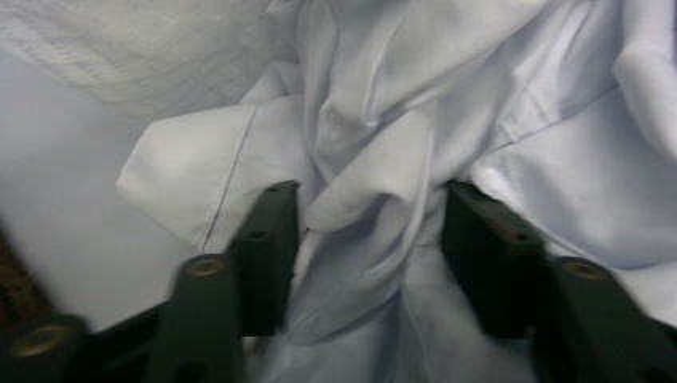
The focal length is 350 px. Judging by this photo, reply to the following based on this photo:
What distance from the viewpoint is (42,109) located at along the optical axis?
0.129 meters

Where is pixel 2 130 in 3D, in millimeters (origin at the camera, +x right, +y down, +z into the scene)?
(-125, -23, 128)

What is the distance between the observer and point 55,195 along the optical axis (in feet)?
0.421

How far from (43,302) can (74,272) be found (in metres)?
0.014

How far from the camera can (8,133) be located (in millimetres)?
128

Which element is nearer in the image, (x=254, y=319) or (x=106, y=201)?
(x=254, y=319)

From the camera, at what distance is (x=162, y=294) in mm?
130

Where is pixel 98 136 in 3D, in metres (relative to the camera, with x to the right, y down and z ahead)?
(-0.091, -0.021, 0.130)

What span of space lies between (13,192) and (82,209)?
25 mm

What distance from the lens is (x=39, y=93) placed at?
0.129 m

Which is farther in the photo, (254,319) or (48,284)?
(48,284)

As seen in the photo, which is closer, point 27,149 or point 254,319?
point 254,319

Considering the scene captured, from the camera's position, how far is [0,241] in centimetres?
11.8

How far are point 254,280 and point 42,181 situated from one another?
0.112m

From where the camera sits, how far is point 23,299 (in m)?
0.110

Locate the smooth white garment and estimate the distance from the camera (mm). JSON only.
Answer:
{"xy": [374, 182], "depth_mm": 84}

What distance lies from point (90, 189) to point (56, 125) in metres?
0.027

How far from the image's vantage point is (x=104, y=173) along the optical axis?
130mm
